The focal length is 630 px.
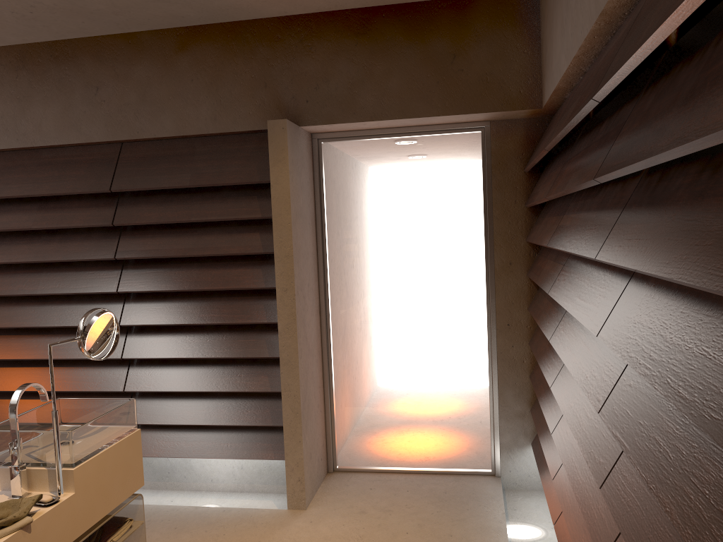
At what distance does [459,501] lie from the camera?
129 inches

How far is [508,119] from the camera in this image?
11.2 feet

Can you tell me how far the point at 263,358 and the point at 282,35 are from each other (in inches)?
69.2

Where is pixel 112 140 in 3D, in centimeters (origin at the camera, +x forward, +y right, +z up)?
(355, -141, 74)

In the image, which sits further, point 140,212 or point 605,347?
point 140,212

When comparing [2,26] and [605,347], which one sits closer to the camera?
[605,347]

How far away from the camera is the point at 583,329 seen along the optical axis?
208 centimetres

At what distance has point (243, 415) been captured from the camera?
137 inches

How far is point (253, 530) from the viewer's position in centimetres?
304

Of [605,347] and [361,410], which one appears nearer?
[605,347]

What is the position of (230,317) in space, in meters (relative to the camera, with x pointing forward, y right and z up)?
(3.43, -0.72, -0.26)

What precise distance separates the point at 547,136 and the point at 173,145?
205 centimetres

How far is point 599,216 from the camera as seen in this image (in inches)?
68.3

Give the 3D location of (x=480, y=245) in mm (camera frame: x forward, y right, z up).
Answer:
(3512, 667, 141)

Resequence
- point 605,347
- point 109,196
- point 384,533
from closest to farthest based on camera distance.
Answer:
point 605,347 < point 384,533 < point 109,196

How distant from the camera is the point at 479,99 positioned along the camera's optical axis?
3186 millimetres

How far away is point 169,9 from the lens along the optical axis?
2928 mm

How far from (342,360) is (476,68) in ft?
5.85

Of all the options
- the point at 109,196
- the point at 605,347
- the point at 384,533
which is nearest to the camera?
the point at 605,347

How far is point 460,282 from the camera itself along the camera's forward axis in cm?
355

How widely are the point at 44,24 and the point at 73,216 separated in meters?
1.04

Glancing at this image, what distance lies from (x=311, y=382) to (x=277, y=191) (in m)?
1.05

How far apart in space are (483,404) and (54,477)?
2276 millimetres
